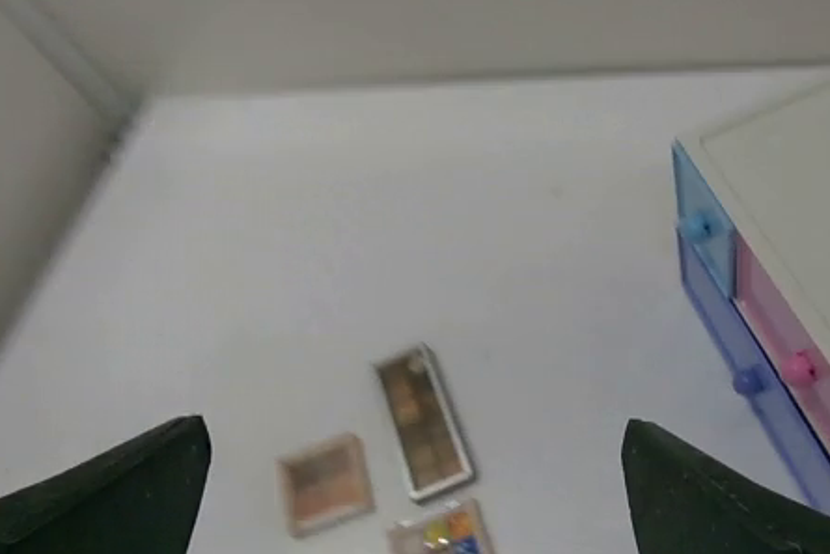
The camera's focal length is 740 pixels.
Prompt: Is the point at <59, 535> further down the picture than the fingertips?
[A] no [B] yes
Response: B

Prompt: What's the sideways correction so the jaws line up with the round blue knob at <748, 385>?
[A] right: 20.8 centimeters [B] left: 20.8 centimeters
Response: A

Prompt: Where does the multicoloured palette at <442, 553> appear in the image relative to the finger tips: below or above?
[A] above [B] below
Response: B

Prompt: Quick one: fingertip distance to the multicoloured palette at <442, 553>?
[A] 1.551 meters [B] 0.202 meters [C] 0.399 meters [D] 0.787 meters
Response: C

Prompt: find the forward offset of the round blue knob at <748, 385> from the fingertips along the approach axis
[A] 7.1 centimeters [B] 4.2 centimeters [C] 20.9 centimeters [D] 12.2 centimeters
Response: C

